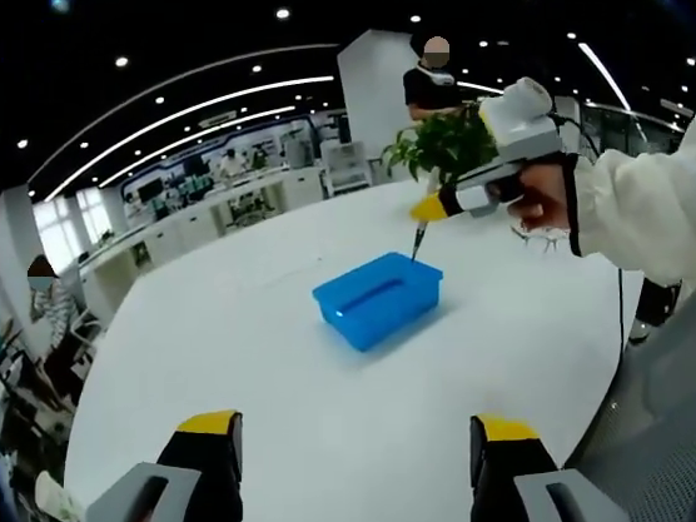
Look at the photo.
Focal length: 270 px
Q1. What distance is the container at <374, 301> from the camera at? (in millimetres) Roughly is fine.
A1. ~429 mm

